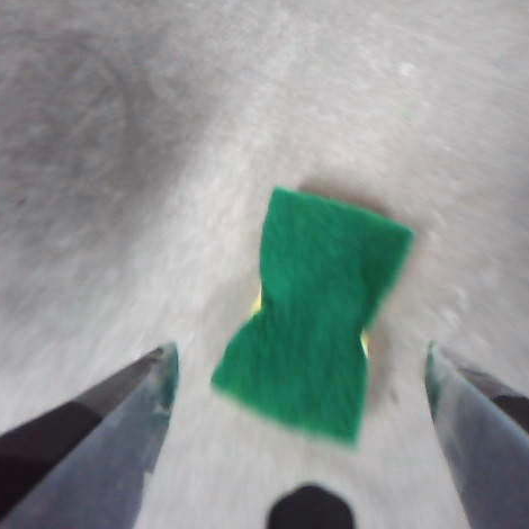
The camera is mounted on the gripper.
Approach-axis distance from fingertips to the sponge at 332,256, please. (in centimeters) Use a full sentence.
Looking down the gripper's axis, the fingertips are behind the sponge at 332,256 by 9.2 centimeters.
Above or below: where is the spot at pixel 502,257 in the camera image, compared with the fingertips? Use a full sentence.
In the camera image, the spot at pixel 502,257 is above the fingertips.
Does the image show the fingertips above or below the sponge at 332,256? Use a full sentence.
In the image, the fingertips are below the sponge at 332,256.
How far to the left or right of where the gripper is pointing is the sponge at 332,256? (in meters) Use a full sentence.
To be in line with the sponge at 332,256, the fingertips should slide 0.013 meters right.
